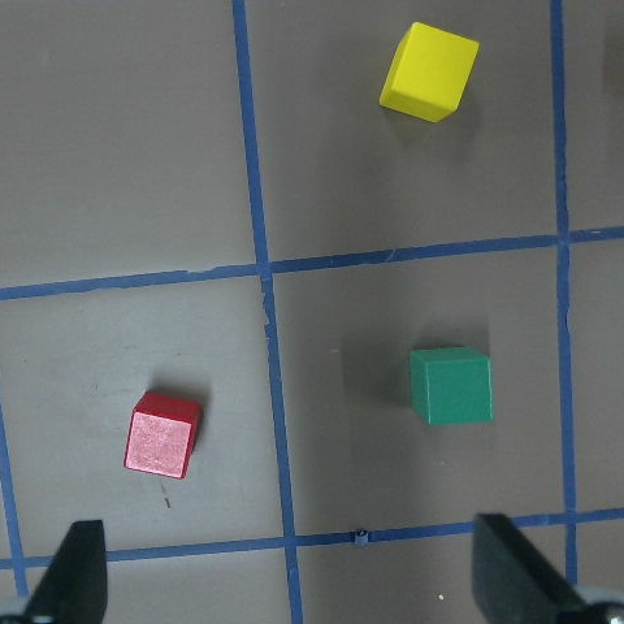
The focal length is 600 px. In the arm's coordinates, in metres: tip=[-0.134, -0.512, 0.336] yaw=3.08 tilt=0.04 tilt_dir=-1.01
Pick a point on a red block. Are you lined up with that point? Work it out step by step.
Red block: pixel (165, 421)
Going straight down, the gripper lands at: (264, 348)
Gap right in the picture ≈ -0.076 m
Gap up in the picture ≈ -0.048 m
Picture right, in the arm's axes = (cos(yaw), sin(yaw)) = (cos(3.08), sin(3.08)) = (-0.998, 0.062)
Picture up, in the arm's axes = (-sin(yaw), cos(yaw)) = (-0.062, -0.998)
Move = gap right × picture right + gap up × picture up = -0.076 × (-0.998, 0.062) + (-0.048) × (-0.062, -0.998) = (0.079, 0.043) m
Target = tip + move = (-0.134, -0.512) + (0.079, 0.043) = (-0.055, -0.469) m
Length of the move = √(0.079² + 0.043²) = 0.090 m
Lined up (within 0.02 m)? 0.090 ≥ 0.02, so no
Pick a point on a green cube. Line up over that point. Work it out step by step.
Green cube: pixel (449, 377)
Going straight down, the gripper lands at: (264, 348)
Gap right in the picture ≈ 0.137 m
Gap up in the picture ≈ -0.018 m
Picture right, in the arm's axes = (cos(yaw), sin(yaw)) = (cos(3.08), sin(3.08)) = (-0.998, 0.062)
Picture up, in the arm's axes = (-sin(yaw), cos(yaw)) = (-0.062, -0.998)
Move = gap right × picture right + gap up × picture up = 0.137 × (-0.998, 0.062) + (-0.018) × (-0.062, -0.998) = (-0.136, 0.026) m
Target = tip + move = (-0.134, -0.512) + (-0.136, 0.026) = (-0.270, -0.486) m
Length of the move = √((-0.136)² + 0.026²) = 0.138 m
Already lined up (within 0.02 m)? 0.138 ≥ 0.02, so no
